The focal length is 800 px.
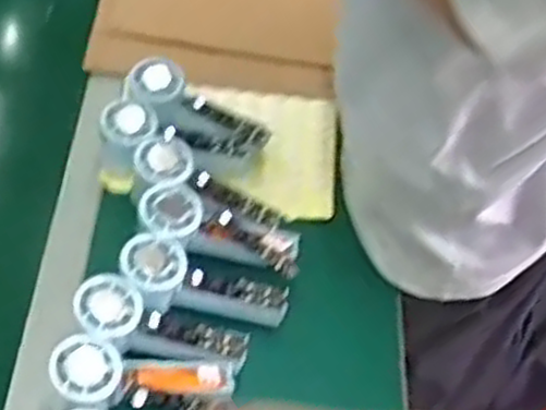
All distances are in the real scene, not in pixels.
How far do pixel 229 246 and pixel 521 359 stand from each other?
49.3cm

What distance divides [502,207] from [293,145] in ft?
0.732

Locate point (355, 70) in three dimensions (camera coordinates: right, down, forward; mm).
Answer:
(76, -125, 776)

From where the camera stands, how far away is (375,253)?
807 millimetres

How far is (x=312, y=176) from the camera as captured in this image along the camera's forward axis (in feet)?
2.797

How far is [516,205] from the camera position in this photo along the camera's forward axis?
0.736 m

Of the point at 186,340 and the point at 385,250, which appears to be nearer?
the point at 186,340

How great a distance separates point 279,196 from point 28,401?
0.352m

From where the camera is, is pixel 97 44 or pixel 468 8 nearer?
pixel 468 8

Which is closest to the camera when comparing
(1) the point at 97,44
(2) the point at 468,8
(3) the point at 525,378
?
(2) the point at 468,8

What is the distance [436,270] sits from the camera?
0.761 meters

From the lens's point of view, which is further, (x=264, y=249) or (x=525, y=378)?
(x=525, y=378)

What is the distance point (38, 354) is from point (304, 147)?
352 millimetres

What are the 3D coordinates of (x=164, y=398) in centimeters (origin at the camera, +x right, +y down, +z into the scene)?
(-8.7, 15.5, 63.2)

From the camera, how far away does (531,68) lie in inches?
21.29

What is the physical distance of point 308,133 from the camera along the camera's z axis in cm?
85.8

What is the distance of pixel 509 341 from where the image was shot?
1.048 meters

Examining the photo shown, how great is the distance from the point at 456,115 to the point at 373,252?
0.184 m

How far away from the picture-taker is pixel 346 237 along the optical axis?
80.8 centimetres

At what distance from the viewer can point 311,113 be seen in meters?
0.869

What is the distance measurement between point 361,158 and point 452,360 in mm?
224

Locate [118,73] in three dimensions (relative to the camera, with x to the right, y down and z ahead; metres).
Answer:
(-0.169, -0.144, 0.873)

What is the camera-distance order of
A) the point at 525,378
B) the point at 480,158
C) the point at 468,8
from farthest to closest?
the point at 525,378
the point at 480,158
the point at 468,8
